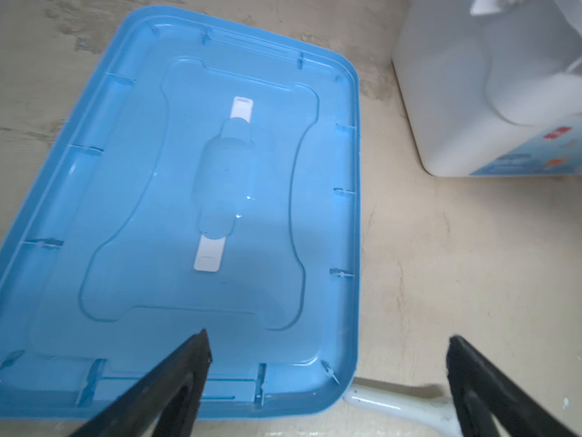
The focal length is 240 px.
pixel of the blue lid: [143, 189]
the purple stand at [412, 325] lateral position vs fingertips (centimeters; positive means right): Purple stand not visible
